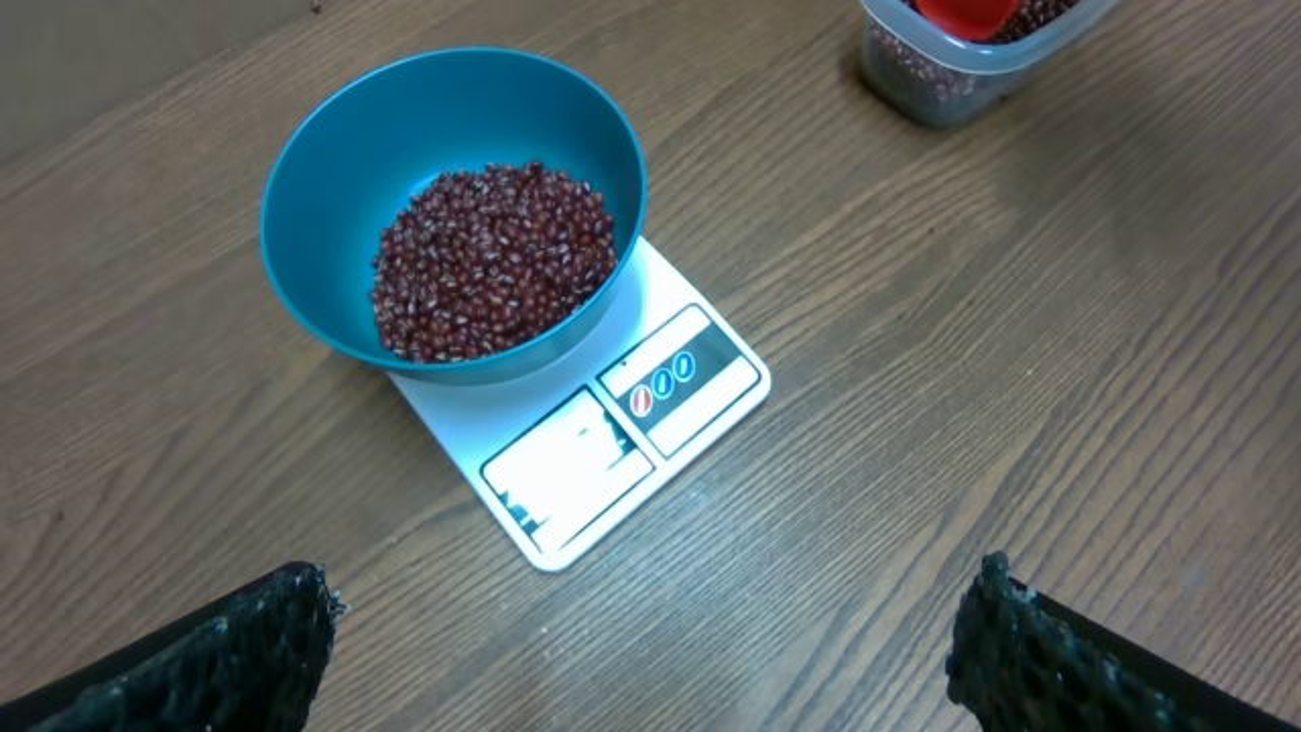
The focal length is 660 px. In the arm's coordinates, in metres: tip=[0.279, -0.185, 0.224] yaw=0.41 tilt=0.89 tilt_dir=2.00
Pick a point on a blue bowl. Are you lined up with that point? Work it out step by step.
Blue bowl: at (468, 108)
Spot straight below the gripper: (655, 647)
Gap right in the picture ≈ -0.099 m
Gap up in the picture ≈ 0.252 m
Picture right, in the arm's axes = (cos(yaw), sin(yaw)) = (cos(0.41), sin(0.41)) = (0.917, 0.399)
Picture up, in the arm's axes = (-sin(yaw), cos(yaw)) = (-0.399, 0.917)
Move = gap right × picture right + gap up × picture up = -0.099 × (0.917, 0.399) + 0.252 × (-0.399, 0.917) = (-0.191, 0.192) m
New position = tip + move = (0.279, -0.185) + (-0.191, 0.192) = (0.088, 0.007) m
Distance to move = √((-0.191)² + 0.192²) = 0.271 m
Lined up (within 0.02 m)? 0.271 ≥ 0.02, so no
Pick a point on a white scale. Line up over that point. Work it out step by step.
White scale: at (572, 438)
Spot straight below the gripper: (655, 647)
Gap right in the picture ≈ -0.043 m
Gap up in the picture ≈ 0.095 m
Picture right, in the arm's axes = (cos(yaw), sin(yaw)) = (cos(0.41), sin(0.41)) = (0.917, 0.399)
Picture up, in the arm's axes = (-sin(yaw), cos(yaw)) = (-0.399, 0.917)
Move = gap right × picture right + gap up × picture up = -0.043 × (0.917, 0.399) + 0.095 × (-0.399, 0.917) = (-0.077, 0.070) m
New position = tip + move = (0.279, -0.185) + (-0.077, 0.070) = (0.202, -0.115) m
Distance to move = √((-0.077)² + 0.070²) = 0.104 m
Lined up before moving (within 0.02 m)? 0.104 ≥ 0.02, so no
